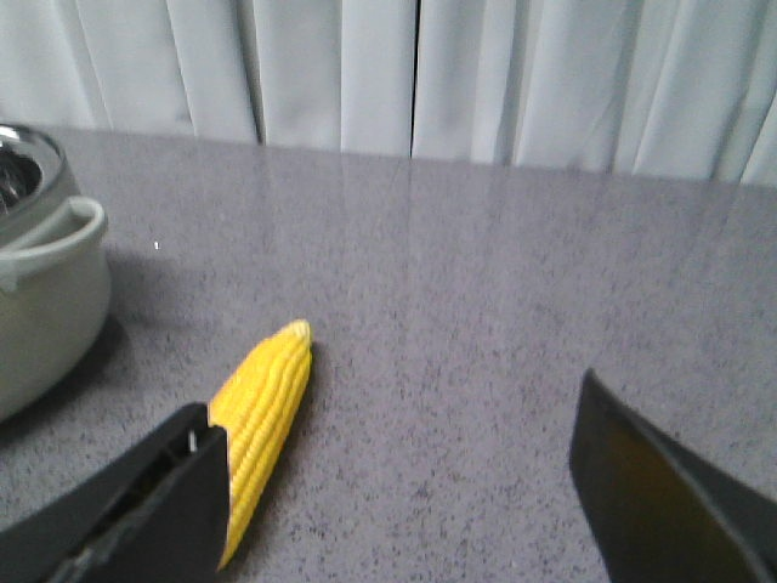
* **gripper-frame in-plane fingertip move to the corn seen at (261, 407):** Left by 74 millimetres, then down by 115 millimetres
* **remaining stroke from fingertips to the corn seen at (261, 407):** 191 millimetres
